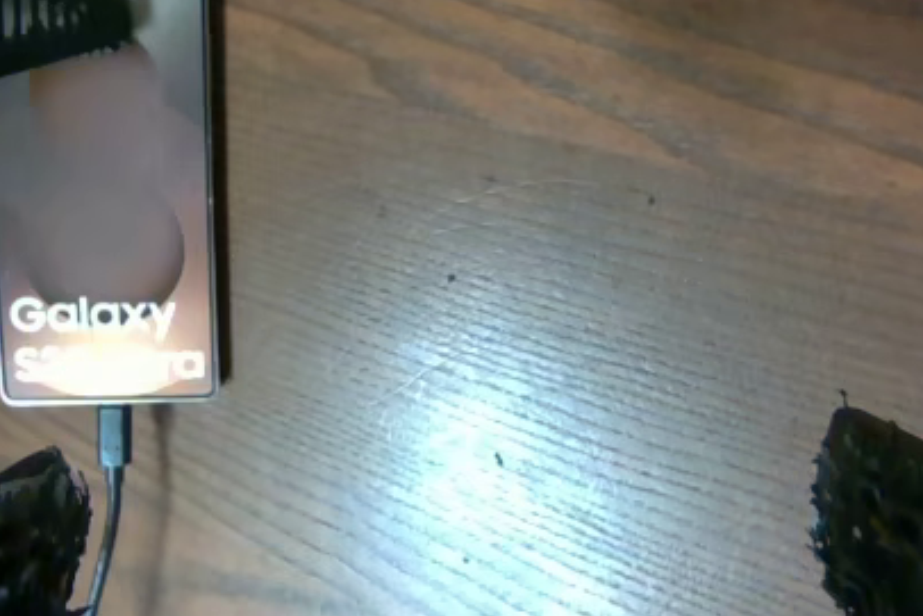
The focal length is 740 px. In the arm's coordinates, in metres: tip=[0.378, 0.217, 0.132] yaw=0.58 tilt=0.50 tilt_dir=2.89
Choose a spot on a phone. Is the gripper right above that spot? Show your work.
Phone: at (98, 121)
Where the gripper would land: (583, 307)
Gap right in the image ≈ -0.166 m
Gap up in the image ≈ 0.059 m
Image right, in the arm's axes = (cos(yaw), sin(yaw)) = (cos(0.58), sin(0.58)) = (0.836, 0.548)
Image up, in the arm's axes = (-sin(yaw), cos(yaw)) = (-0.548, 0.836)
Move = gap right × image right + gap up × image up = -0.166 × (0.836, 0.548) + 0.059 × (-0.548, 0.836) = (-0.171, -0.042) m
Goal = tip + move = (0.378, 0.217) + (-0.171, -0.042) = (0.207, 0.175) m
Distance to move = √((-0.171)² + (-0.042)²) = 0.176 m
Lined up (within 0.02 m)? 0.176 ≥ 0.02, so no
